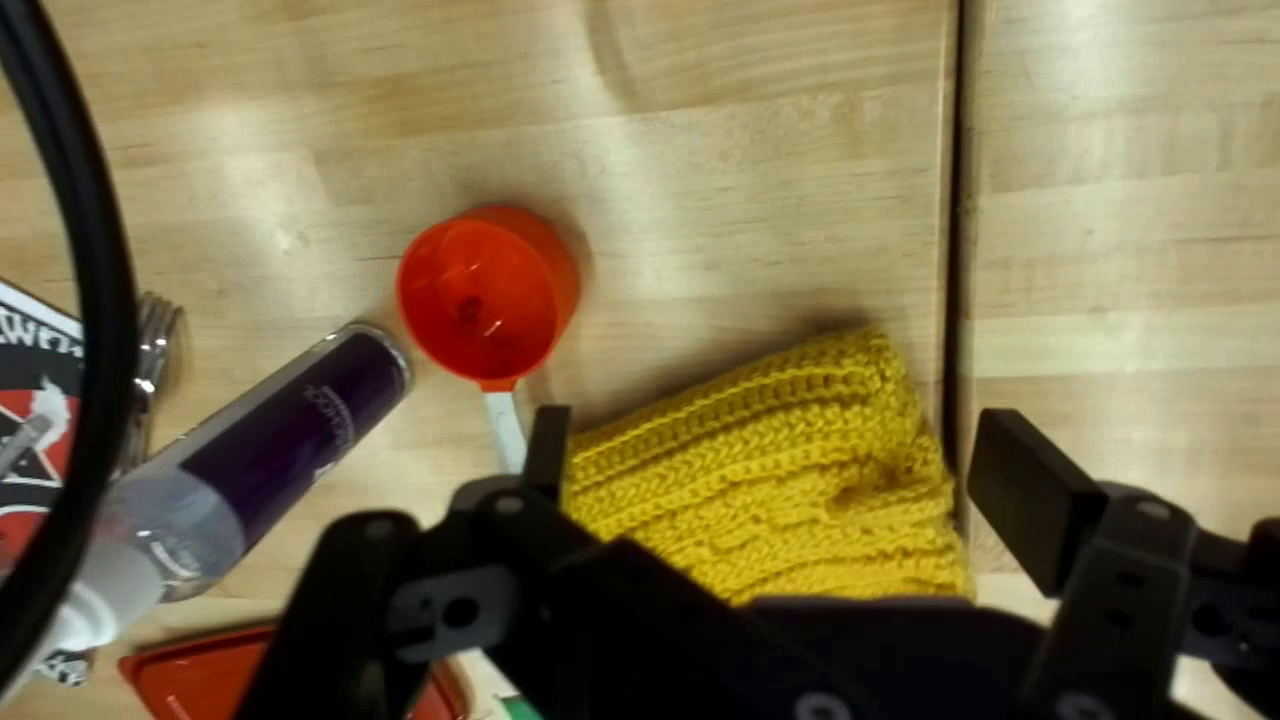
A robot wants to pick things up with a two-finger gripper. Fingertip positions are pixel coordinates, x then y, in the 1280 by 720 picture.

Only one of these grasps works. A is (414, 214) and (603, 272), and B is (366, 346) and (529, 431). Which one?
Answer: A

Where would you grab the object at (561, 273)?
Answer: [[422, 222], [597, 313]]

